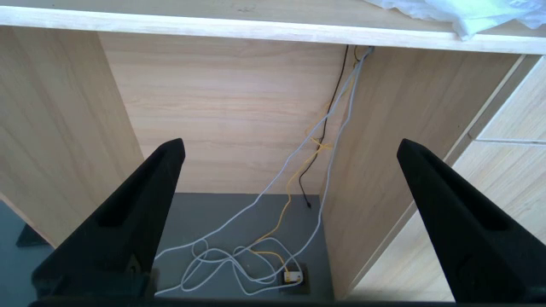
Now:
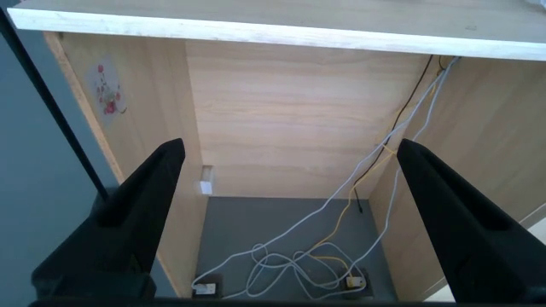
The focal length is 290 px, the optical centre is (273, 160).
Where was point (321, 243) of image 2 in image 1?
[263, 238]
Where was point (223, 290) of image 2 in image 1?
[158, 285]
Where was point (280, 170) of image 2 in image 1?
[222, 164]
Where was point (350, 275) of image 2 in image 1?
[285, 269]
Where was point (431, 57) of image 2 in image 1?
[347, 49]
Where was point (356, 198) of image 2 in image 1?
[302, 193]
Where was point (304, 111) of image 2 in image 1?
[234, 105]
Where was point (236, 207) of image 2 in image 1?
[183, 202]
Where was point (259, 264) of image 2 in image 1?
[198, 259]
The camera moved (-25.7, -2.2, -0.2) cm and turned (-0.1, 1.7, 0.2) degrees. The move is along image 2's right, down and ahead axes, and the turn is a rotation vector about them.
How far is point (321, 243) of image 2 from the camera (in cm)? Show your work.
In image 1: (263, 238)
Lens distortion: small
Without the rotation = (263, 238) rotated by (0.1, -1.7, -0.2) degrees = (255, 238)
Disparity in x = 255 - 321 = -66 px
Pixels from centre = 255 - 273 = -18 px
Depth = (focal length * move right - pixels from centre * move ahead) / disparity = (290 * (-25.7) - (-18) * (-0.2)) / (-66) = (-7453 - 3.6) / (-66) = -7456.6 / (-66) = 113.0 cm
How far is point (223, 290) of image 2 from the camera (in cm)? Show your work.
In image 1: (158, 285)
Lens distortion: small
Without the rotation = (158, 285) rotated by (0.1, -1.7, -0.2) degrees = (148, 286)
Disparity in x = 148 - 223 = -75 px
Pixels from centre = 148 - 273 = -125 px
Depth = (focal length * move right - pixels from centre * move ahead) / disparity = (290 * (-25.7) - (-125) * (-0.2)) / (-75) = (-7453 - 25) / (-75) = -7478 / (-75) = 99.7 cm
